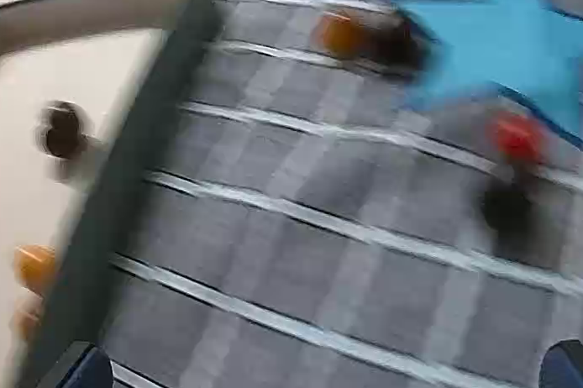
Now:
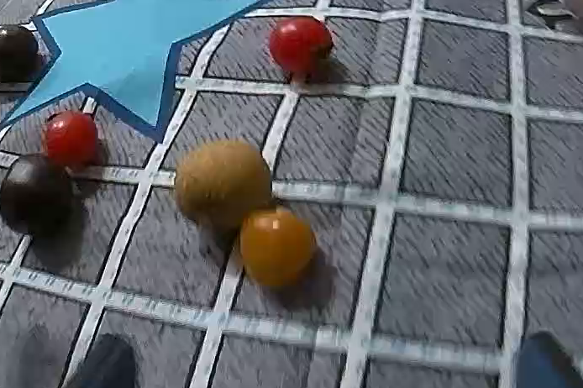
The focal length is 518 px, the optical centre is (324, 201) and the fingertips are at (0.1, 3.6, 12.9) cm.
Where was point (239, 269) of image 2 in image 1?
out of view
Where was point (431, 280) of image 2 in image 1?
out of view
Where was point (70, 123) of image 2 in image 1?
[524, 127]
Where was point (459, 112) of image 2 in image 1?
out of view
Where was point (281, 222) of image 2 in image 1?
out of view
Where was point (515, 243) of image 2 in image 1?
out of view
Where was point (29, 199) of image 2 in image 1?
[502, 196]
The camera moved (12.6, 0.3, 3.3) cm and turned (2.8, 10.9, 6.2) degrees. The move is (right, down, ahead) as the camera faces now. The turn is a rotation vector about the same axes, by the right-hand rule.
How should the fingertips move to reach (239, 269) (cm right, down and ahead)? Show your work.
Match in image 1: out of view, so can't triangulate
Depth ≈ 14.2 cm
Right of the camera = (x - centre x) · depth / focal length = (239 - 324) · 14.2 / 518 = -2.3 cm
Down from the camera = (y - centre y) · depth / focal length = (269 - 201) · 14.2 / 518 = 1.9 cm
From the fingertips = (right, down, depth) - fingertips = (-2.3, 1.9, 14.2) - (0.1, 3.6, 12.9) = (-2.4, -1.7, 1.3) cm
Would closing now pinch that exact spot? no
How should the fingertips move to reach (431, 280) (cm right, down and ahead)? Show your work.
Match in image 1: out of view, so can't triangulate
Depth ≈ 13.5 cm
Right of the camera = (x - centre x) · depth / focal length = (431 - 324) · 13.5 / 518 = 2.8 cm
Down from the camera = (y - centre y) · depth / focal length = (280 - 201) · 13.5 / 518 = 2.1 cm
From the fingertips = (right, down, depth) - fingertips = (2.8, 2.1, 13.5) - (0.1, 3.6, 12.9) = (2.7, -1.5, 0.6) cm
Would closing now pinch that exact spot? maybe
